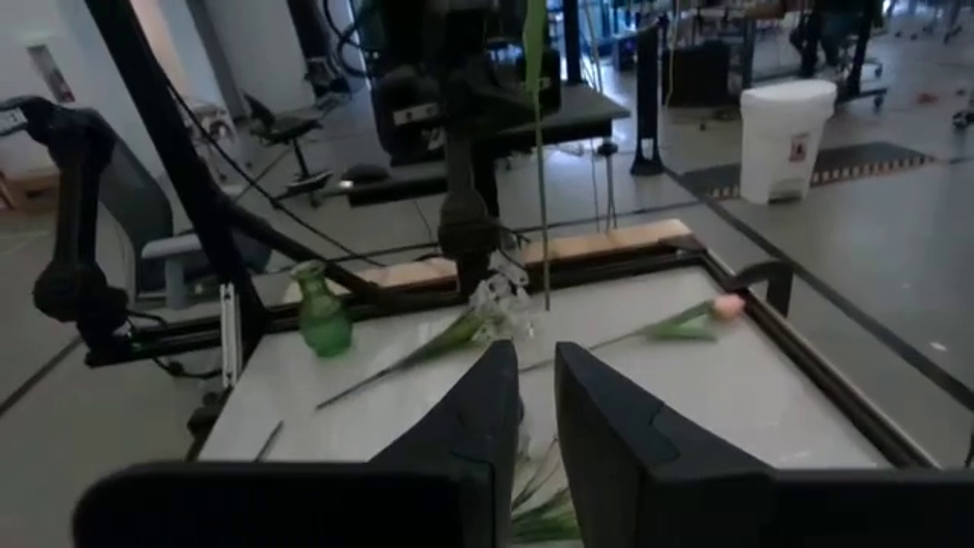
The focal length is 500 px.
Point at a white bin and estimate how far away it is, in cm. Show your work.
Pixel: (786, 108)
Opposite edges: (789, 82), (789, 198)
Span in pixels = 198 - 82 = 116 px
Actual span: about 65.0 cm
Distance from the camera = focal length * actual span / span in pixels = 500 * 65.0 / 116 = 280.2 cm
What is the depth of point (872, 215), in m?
2.62
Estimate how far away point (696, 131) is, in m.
4.31
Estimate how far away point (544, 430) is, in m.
0.55
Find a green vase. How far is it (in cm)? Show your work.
Pixel: (323, 318)
Opposite edges: (297, 265), (338, 354)
Span in pixels = sqrt((338 - 297)^2 + (354 - 265)^2) = 98 px
Actual span: about 13.9 cm
Distance from the camera = focal length * actual span / span in pixels = 500 * 13.9 / 98 = 70.9 cm
